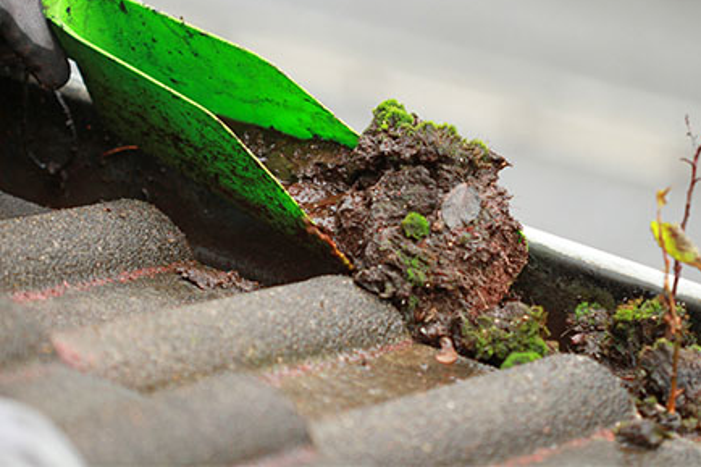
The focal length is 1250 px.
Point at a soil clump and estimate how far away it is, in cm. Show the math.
Location: (414, 217)
Edges: (252, 136), (524, 314)
Apparent size = √((524 - 252)² + (314 - 136)²) = 325 px
Real size ≈ 17.7 cm
Distance from the camera = focal length · real size / apparent size = 1250 · 17.7 / 325 = 68.1 cm
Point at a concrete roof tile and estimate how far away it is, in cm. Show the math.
Location: (233, 332)
Edges: (62, 357), (394, 312)
Apparent size = √((394 - 62)² + (357 - 312)²) = 335 px
Real size ≈ 15.3 cm
Distance from the camera = focal length · real size / apparent size = 1250 · 15.3 / 335 = 57.1 cm
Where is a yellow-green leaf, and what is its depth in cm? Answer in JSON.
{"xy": [677, 244], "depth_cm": 56.2}
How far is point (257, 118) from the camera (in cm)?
76.7
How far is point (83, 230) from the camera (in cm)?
68.5
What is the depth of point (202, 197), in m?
0.77
